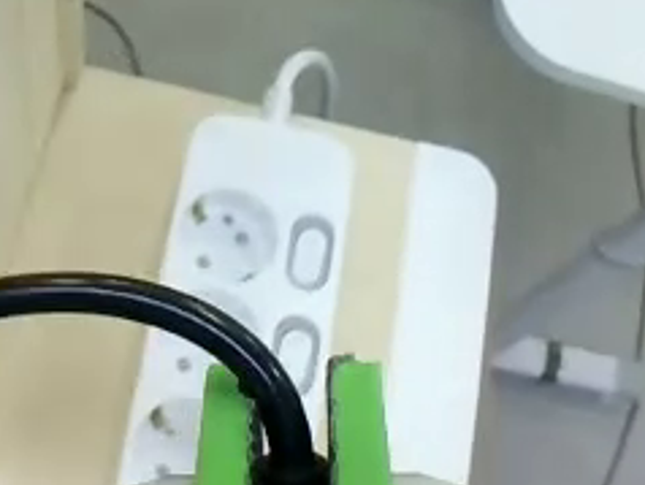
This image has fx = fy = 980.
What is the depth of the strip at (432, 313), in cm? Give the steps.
Real span ≈ 4.0 cm
Edges: (397, 310), (486, 319)
Span in pixels = √((486 − 397)² + (319 − 310)²) = 89 px
Depth = focal length × real span ÷ span in pixels = 980 × 4.0 ÷ 89 = 44.0 cm
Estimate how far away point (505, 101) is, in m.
1.600
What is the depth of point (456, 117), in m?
1.571
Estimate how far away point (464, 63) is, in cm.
161.8
